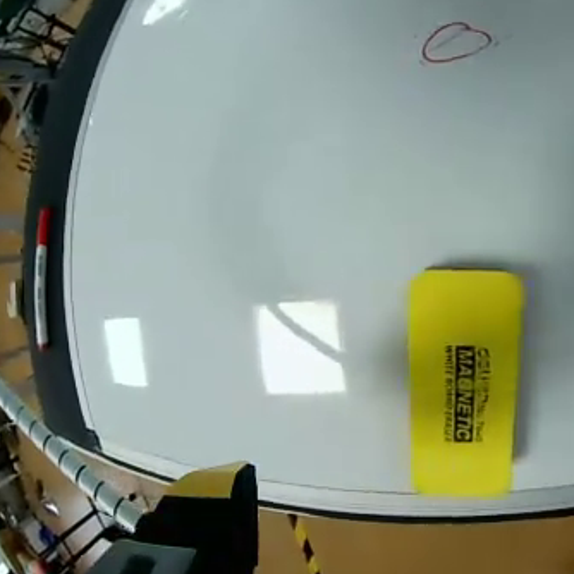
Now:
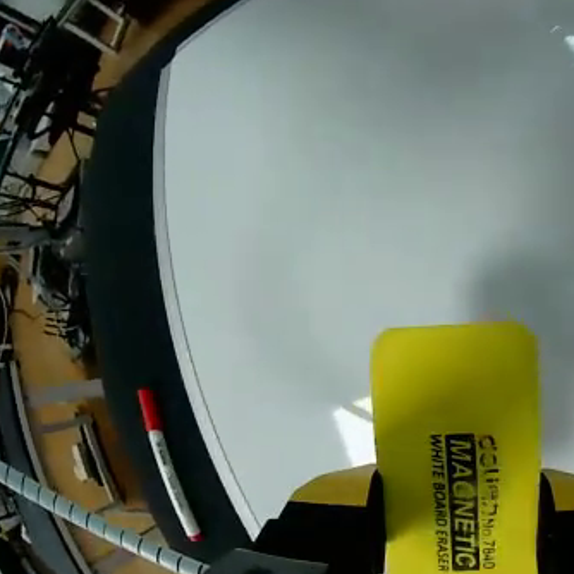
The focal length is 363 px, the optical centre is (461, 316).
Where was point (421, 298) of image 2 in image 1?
[204, 161]
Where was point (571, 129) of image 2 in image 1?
[390, 34]
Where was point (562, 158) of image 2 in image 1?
[365, 58]
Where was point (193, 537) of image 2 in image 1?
[42, 346]
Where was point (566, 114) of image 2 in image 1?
[395, 20]
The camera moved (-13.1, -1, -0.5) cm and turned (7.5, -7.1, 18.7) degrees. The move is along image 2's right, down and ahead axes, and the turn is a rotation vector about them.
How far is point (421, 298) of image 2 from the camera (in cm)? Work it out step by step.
Match in image 1: (204, 161)
Lens distortion: too large to triangulate
Depth ≈ 19.6 cm
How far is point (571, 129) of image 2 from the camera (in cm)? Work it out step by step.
Match in image 1: (390, 34)
Lens distortion: too large to triangulate
Depth ≈ 18.8 cm
